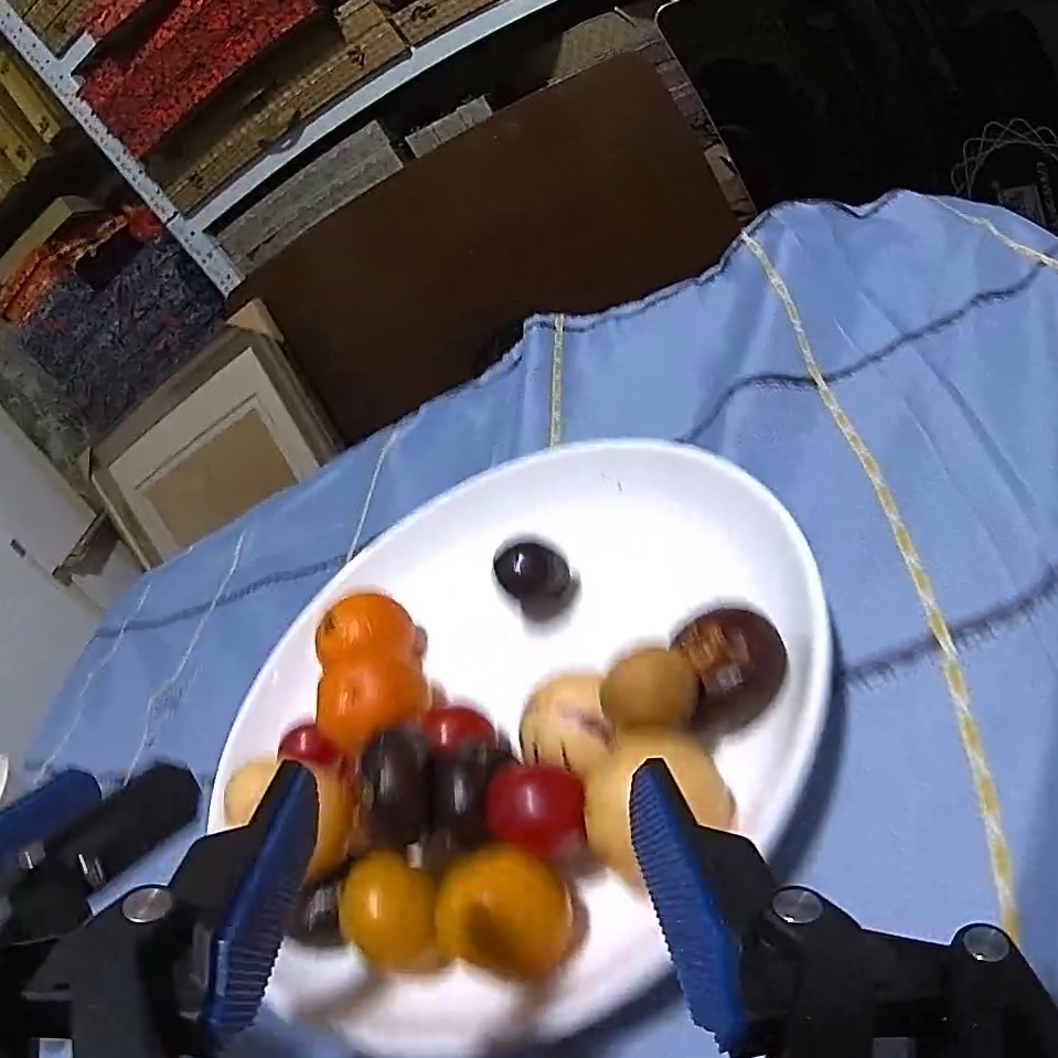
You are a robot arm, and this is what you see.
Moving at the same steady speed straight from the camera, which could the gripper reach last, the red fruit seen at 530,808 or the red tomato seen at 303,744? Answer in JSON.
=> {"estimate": "the red tomato"}
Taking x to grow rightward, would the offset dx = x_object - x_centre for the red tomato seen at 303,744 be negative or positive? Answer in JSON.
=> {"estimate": "negative"}
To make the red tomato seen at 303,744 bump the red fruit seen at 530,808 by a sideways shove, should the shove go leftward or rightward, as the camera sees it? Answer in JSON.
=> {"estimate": "rightward"}
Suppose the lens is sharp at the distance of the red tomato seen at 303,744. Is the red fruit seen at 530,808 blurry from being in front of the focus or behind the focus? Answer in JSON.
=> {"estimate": "in front of the focus"}
